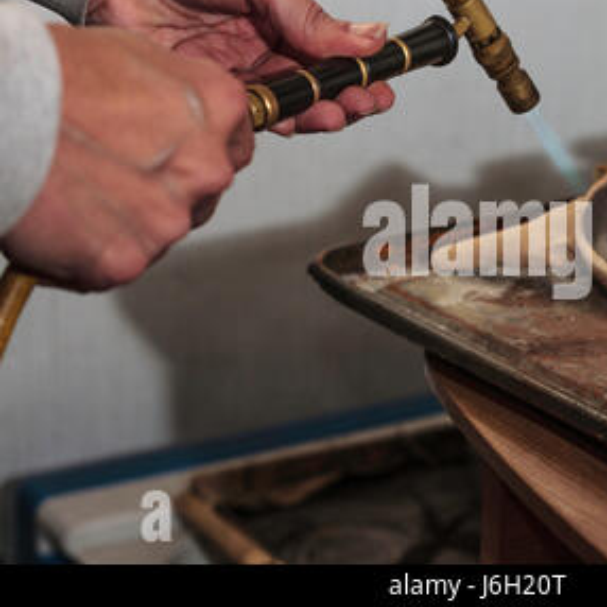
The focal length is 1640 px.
Depth reading at the brass torch fitting at (489, 43)? [mm] Roughly is fine. 729 millimeters
What is the true 3D distance from the black grip on torch at (351, 73) to the brass torch fitting at (489, 43)? [mm] Roughly is fine. 84 millimeters
